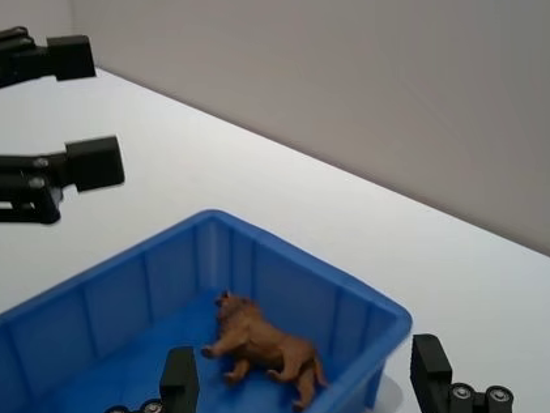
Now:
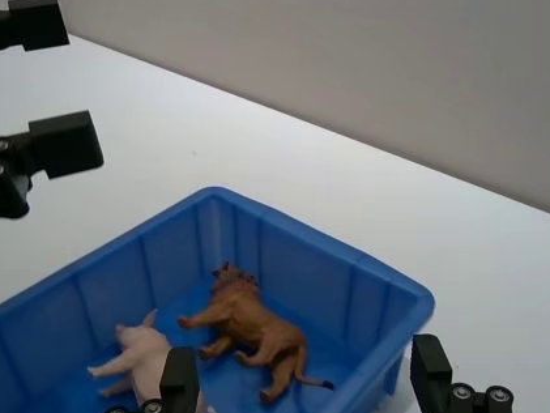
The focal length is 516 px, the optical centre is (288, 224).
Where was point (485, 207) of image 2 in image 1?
[467, 238]
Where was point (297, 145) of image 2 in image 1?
[292, 174]
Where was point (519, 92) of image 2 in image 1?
[500, 132]
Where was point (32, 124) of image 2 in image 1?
[68, 146]
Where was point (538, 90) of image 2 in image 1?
[518, 132]
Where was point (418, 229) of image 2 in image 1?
[404, 257]
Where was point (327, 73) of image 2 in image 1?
[323, 108]
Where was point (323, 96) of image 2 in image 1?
[319, 129]
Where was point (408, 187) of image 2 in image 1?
[396, 217]
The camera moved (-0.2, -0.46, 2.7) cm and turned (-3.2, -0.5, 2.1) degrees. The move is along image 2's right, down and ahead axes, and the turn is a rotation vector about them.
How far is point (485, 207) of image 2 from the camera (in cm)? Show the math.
In image 1: (467, 238)
Lens distortion: small
With the camera's turn undone = (467, 238) rotated by (3.2, 0.5, -2.1) degrees = (472, 203)
Shift in x = 472 - 485 = -13 px
Pixels from centre = 472 - 288 = 184 px
Depth = (focal length × move right - pixels from centre × move ahead) / shift = (516 × (-0.2) - 184 × 2.7) / (-13) = (-103.2 - 496.8) / (-13) = -600 / (-13) = 46.2 cm
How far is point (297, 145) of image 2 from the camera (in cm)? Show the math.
In image 1: (292, 174)
Lens distortion: small
With the camera's turn undone = (292, 174) rotated by (3.2, 0.5, -2.1) degrees = (294, 145)
Shift in x = 294 - 297 = -3 px, too small to triangulate
Depth by eye ≈ 55.0 cm
